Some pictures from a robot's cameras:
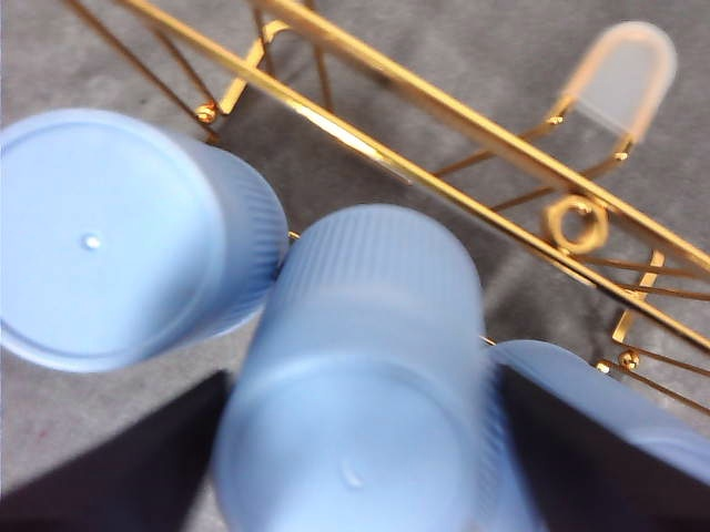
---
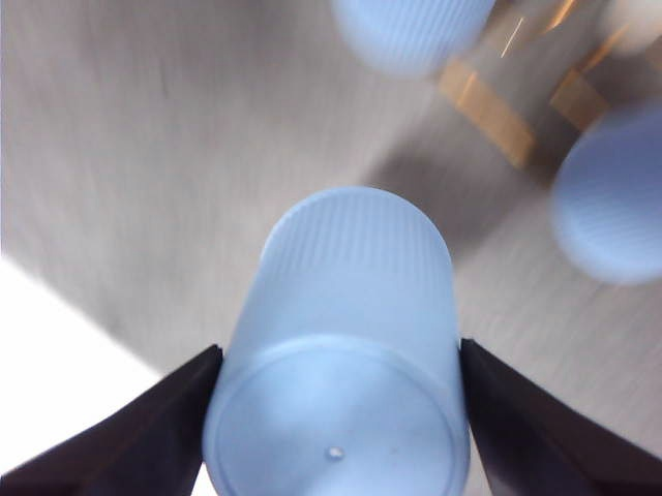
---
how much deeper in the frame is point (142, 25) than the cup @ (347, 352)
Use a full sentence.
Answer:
The difference in camera distance, point (142, 25) minus the cup @ (347, 352), is 188 millimeters.
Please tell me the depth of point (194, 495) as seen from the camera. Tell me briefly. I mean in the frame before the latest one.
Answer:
By my estimate, point (194, 495) is 105 millimeters from the camera.
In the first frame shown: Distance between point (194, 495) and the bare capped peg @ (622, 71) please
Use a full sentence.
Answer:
The distance separating point (194, 495) and the bare capped peg @ (622, 71) is roughly 130 millimeters.
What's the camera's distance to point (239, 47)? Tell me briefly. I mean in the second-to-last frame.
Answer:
Point (239, 47) lies at roughly 248 millimeters from the camera.
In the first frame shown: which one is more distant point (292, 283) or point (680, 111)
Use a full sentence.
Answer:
Of the pair point (292, 283) and point (680, 111), the one farther out is point (680, 111).
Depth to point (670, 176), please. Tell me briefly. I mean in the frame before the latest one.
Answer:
From the lens, point (670, 176) is about 258 millimeters away.
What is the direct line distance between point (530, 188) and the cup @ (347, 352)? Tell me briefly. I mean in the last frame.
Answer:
Between point (530, 188) and the cup @ (347, 352), the distance is 237 millimeters.
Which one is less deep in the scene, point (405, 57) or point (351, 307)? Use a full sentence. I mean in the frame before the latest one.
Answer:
From the camera's viewpoint, the closer of point (405, 57) and point (351, 307) is point (351, 307).
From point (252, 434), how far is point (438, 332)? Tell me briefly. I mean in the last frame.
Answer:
The distance of point (252, 434) from point (438, 332) is about 44 millimeters.
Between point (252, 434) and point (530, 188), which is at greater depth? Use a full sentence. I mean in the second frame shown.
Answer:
From the camera's viewpoint, the farther of point (252, 434) and point (530, 188) is point (530, 188).
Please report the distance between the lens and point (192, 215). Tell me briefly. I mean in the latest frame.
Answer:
Point (192, 215) lies at roughly 294 millimeters from the camera.
